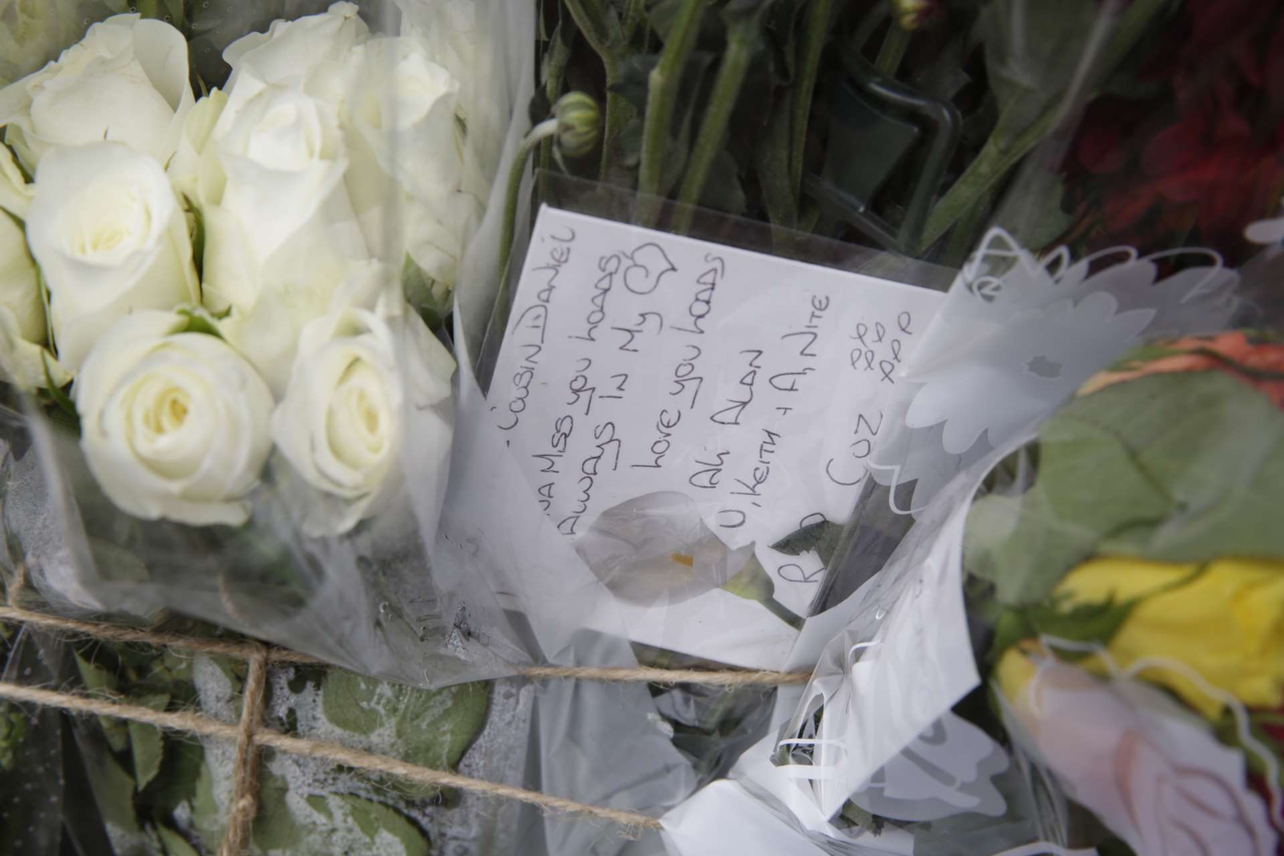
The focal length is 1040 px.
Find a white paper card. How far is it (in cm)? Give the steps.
Location: (696, 403)
Edges: (534, 230), (819, 580)
Size in pixels = sqrt((819 - 534)^2 + (580 - 230)^2) = 451 px
Real size: about 12.1 cm
Distance = focal length * real size / size in pixels = 1040 * 12.1 / 451 = 27.9 cm
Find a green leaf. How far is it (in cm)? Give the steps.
Location: (408, 715)
Edges: (321, 696), (481, 729)
Size in pixels = sqrt((481 - 321)^2 + (729 - 696)^2) = 163 px
Real size: about 5.1 cm
Distance = focal length * real size / size in pixels = 1040 * 5.1 / 163 = 32.5 cm
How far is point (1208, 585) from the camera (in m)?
0.192
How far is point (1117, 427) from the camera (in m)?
0.212
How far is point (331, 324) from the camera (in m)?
0.241
